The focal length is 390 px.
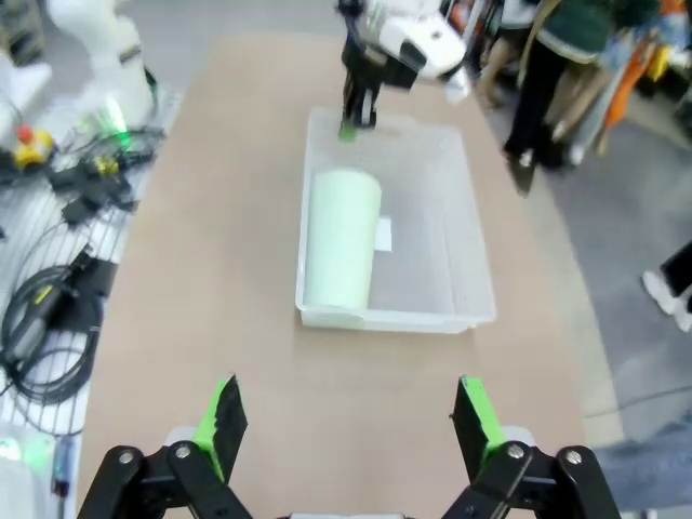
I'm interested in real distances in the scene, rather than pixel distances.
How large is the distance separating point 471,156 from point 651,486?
73.9 centimetres

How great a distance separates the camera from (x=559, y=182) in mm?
2083

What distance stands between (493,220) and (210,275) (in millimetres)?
419

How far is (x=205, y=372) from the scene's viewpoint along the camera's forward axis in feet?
1.288

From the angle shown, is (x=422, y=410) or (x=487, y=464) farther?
(x=422, y=410)

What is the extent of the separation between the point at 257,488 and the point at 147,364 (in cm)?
17.6

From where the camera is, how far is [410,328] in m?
0.451

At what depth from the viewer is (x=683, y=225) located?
2.209 metres

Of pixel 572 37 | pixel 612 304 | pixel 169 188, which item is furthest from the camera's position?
pixel 612 304

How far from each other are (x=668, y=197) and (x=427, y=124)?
294.3cm

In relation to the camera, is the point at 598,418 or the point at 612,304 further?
the point at 612,304

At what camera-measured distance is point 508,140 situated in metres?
1.990

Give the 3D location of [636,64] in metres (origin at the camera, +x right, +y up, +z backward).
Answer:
(1.779, 1.292, -1.716)

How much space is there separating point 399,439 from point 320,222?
0.810 feet

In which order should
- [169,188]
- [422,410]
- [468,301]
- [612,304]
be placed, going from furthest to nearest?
1. [612,304]
2. [169,188]
3. [468,301]
4. [422,410]

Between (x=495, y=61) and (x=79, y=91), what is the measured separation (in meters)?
2.602

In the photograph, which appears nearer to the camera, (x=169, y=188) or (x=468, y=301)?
(x=468, y=301)

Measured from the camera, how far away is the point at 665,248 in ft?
6.583

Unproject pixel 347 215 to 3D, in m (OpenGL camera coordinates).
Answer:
(-0.001, 0.061, -0.418)

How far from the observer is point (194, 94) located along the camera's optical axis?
2.070 feet

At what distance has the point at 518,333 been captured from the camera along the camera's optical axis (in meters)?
0.480

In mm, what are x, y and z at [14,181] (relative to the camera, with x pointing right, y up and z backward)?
(-708, 195, -601)

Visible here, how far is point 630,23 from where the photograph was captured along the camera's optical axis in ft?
3.930
